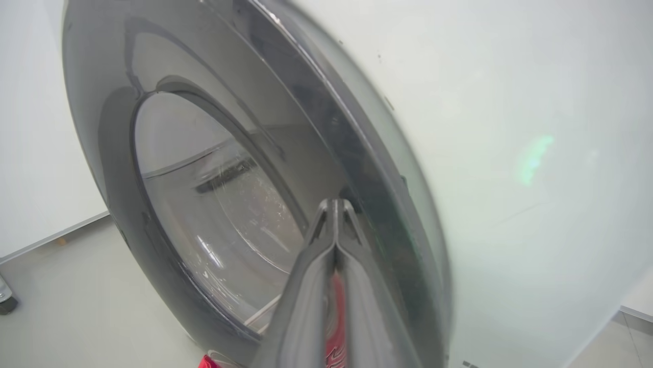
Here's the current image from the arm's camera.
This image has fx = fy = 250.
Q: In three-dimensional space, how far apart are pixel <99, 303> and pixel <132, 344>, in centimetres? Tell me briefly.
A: Taking depth into account, pixel <99, 303> and pixel <132, 344> are 18.4 cm apart.
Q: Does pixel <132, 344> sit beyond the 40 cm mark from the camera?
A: yes
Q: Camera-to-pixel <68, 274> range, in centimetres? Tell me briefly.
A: Pixel <68, 274> sits 71.7 cm from the camera.
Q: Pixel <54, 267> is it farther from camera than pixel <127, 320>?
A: yes
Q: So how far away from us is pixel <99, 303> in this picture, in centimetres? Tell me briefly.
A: Pixel <99, 303> appears at a camera distance of 65.6 cm.
